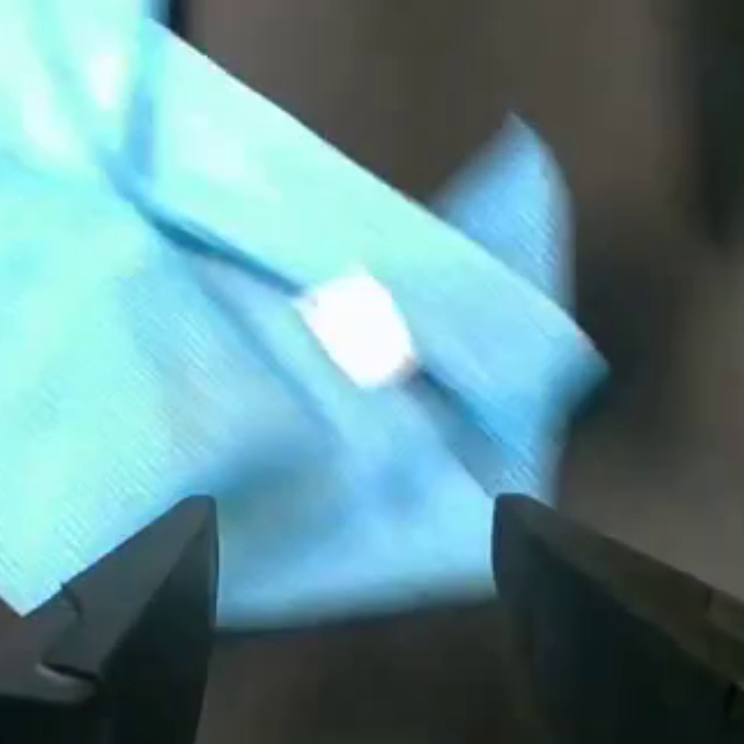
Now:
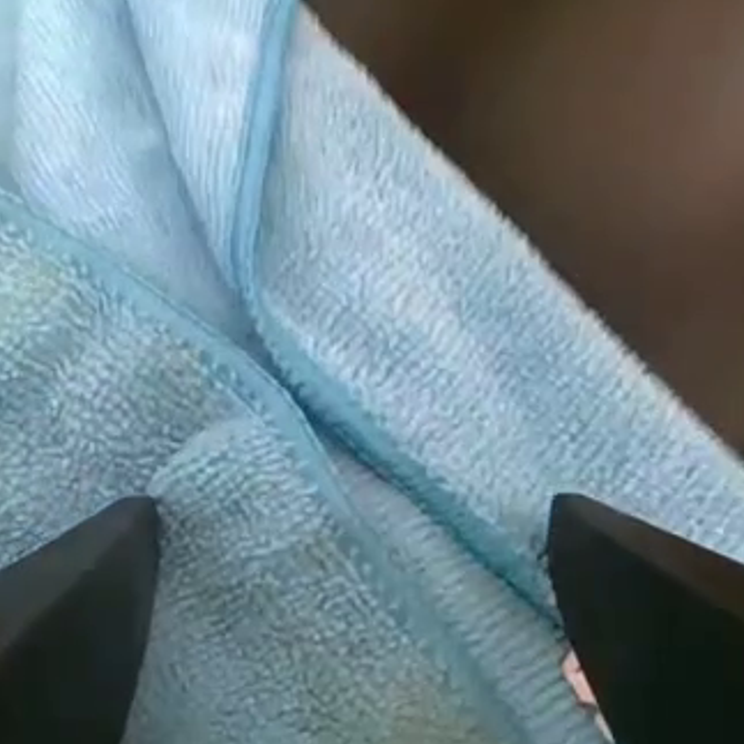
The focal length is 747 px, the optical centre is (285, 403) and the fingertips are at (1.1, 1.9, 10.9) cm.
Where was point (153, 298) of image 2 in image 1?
[83, 200]
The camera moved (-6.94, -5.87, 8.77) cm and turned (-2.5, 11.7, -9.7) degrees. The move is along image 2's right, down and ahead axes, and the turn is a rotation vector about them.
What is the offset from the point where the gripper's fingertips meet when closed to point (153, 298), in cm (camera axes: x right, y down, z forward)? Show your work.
Match in image 1: (83, 200)
Lens distortion: small
Without the rotation = (83, 200) rotated by (2.5, -11.7, 9.7) degrees = (-51, 100)
Disparity in x = -51 - 153 = -204 px
Pixels from centre = -51 - 285 = -336 px
Depth = (focal length × move right - pixels from centre × move ahead) / disparity = (747 × (-6.94) - (-336) × 8.77) / (-204) = (-5184.18 - (-2946.72)) / (-204) = -2237.46 / (-204) = 11.0 cm
Right of the camera = (x - centre x) × depth / focal length = (153 - 285) × 11.0 / 747 = -1.9 cm
Down from the camera = (y - centre y) × depth / focal length = (298 - 403) × 11.0 / 747 = -1.5 cm
Offset = (right, down, depth) - fingertips = (-1.9, -1.5, 11.0) - (1.1, 1.9, 10.9) = (-3.0, -3.4, 0.1) cm
Would closing now pinch that exact spot? no
